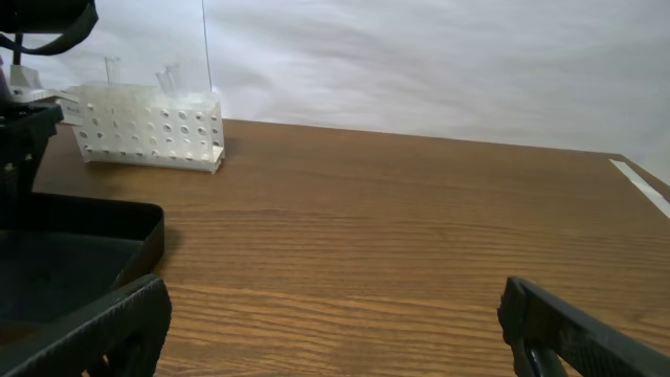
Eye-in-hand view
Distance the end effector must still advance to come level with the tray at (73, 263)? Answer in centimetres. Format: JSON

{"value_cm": 16.6}

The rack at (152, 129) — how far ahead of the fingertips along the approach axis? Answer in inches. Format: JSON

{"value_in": 13.5}

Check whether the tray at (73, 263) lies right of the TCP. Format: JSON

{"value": false}

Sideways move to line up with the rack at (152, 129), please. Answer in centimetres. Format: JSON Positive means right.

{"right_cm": -23.7}

